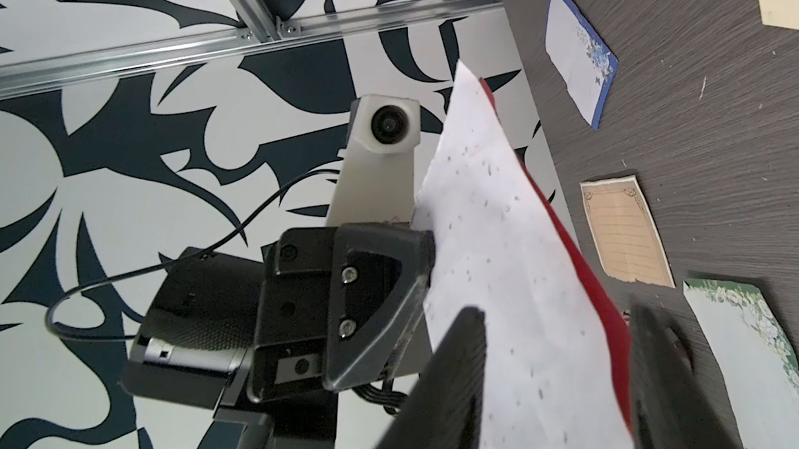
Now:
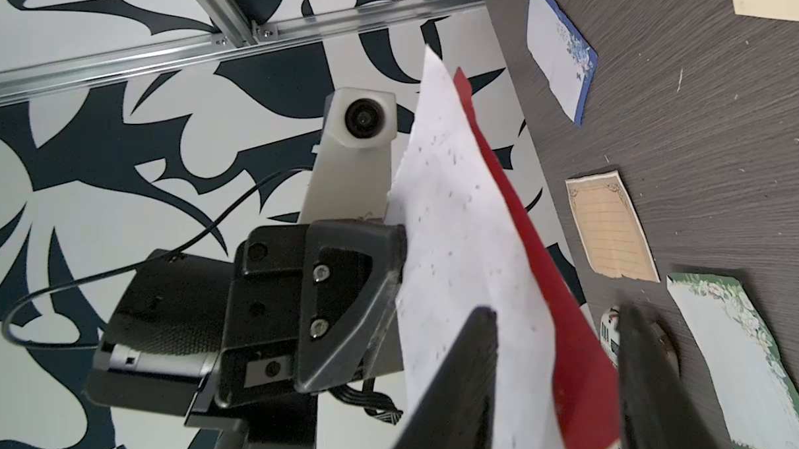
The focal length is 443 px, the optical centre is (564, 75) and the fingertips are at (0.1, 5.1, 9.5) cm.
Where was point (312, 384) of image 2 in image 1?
[340, 382]
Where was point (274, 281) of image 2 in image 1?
[304, 282]
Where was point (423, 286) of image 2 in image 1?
[457, 291]
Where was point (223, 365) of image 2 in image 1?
[256, 362]
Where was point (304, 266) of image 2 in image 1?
[333, 267]
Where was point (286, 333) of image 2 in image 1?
[316, 332]
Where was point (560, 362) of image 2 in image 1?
[613, 364]
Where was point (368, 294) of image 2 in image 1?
[397, 297]
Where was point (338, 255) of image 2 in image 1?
[366, 258]
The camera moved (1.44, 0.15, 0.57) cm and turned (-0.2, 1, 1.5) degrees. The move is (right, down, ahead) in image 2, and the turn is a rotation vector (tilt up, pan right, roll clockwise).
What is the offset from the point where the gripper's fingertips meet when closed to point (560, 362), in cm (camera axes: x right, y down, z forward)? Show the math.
Match in image 1: (613, 364)
Lens distortion: small
Without the rotation = (613, 364) rotated by (0.2, -1, -1.5) degrees = (613, 360)
Shift in x = 613 - 560 = 53 px
Pixels from centre = 613 - 564 = 49 px
Depth = (focal length × move right - pixels from centre × move ahead) / shift = (443 × 1.44 - 49 × 0.57) / 53 = (637.92 - 27.93) / 53 = 609.99 / 53 = 11.5 cm
Right of the camera ≈ -0.1 cm
Down from the camera ≈ 6.9 cm
Offset = (right, down, depth) - fingertips = (-0.1, 6.9, 11.5) - (0.1, 5.1, 9.5) = (-0.2, 1.8, 2.0) cm
If I closed now, would that point be between the fingertips? no
